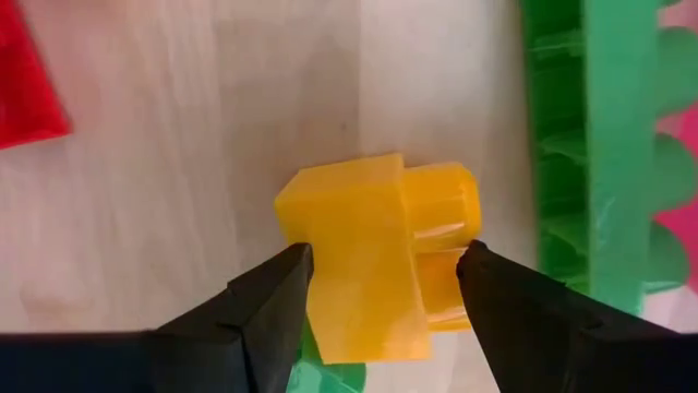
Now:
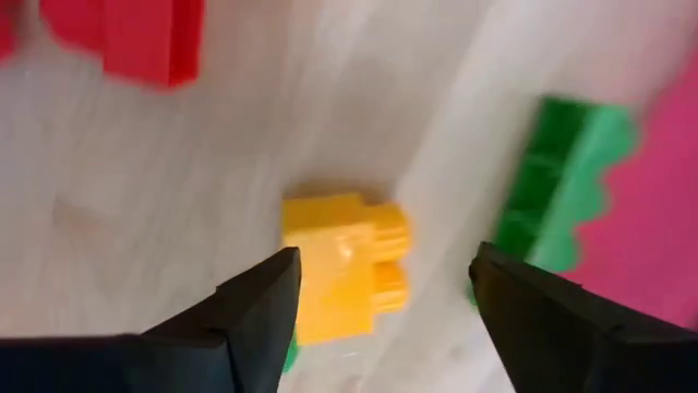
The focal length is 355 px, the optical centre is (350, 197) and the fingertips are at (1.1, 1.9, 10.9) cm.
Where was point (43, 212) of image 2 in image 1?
[17, 314]
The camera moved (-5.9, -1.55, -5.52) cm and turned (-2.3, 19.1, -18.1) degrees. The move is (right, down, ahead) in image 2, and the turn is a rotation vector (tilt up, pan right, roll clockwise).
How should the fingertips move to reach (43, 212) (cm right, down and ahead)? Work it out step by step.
Match in image 1: (17, 314)
Lens distortion: small
Corrected for the turn = (17, 314) rotated by (2.3, -19.1, 18.1) degrees = (-356, 165)
Parallax in x = -356 − 43 = -399 px
Pixels from centre = -356 − 350 = -706 px
Depth = (focal length × move right − pixels from centre × move ahead) ÷ parallax = (355 × (-5.9) − (-706) × (-5.52)) ÷ (-399) = (-2094.5 − 3897.12) ÷ (-399) = -5991.62 ÷ (-399) = 15.0 cm
Right of the camera = (x − centre x) × depth ÷ focal length = (43 − 350) × 15.0 ÷ 355 = -13.0 cm
Down from the camera = (y − centre y) × depth ÷ focal length = (212 − 197) × 15.0 ÷ 355 = 0.6 cm
Offset = (right, down, depth) − fingertips = (-13.0, 0.6, 15.0) − (1.1, 1.9, 10.9) = (-14.1, -1.3, 4.1) cm
If I closed now, would that point be between the fingertips? no
